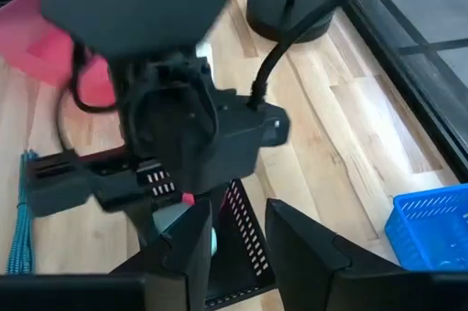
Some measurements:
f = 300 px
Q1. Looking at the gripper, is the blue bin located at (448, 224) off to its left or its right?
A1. right

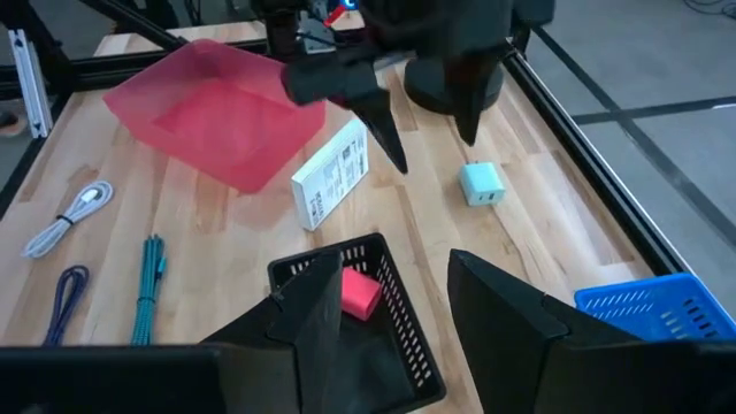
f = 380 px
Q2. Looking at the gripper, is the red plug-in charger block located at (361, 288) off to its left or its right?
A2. left

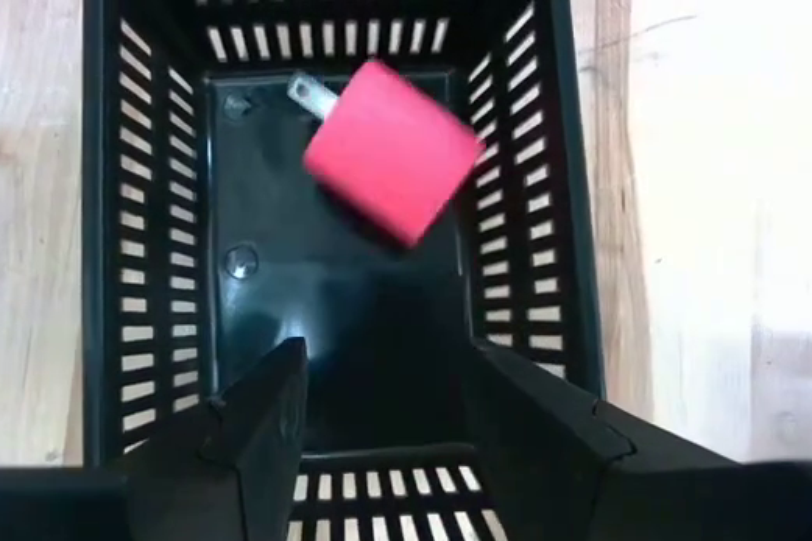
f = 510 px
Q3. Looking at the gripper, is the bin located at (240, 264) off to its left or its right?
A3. left

